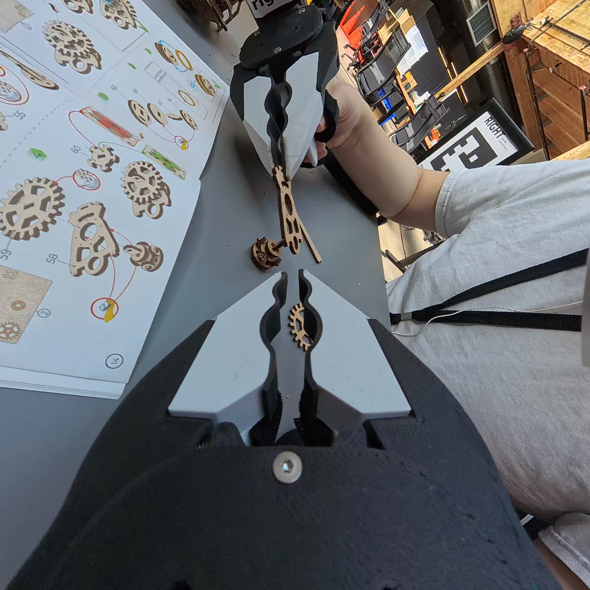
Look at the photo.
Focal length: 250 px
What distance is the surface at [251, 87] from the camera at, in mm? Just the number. 198
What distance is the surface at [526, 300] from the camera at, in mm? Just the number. 270
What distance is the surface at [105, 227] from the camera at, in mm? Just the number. 118
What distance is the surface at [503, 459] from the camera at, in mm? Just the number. 236
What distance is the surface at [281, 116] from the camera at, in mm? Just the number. 208
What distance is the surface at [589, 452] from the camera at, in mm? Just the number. 201
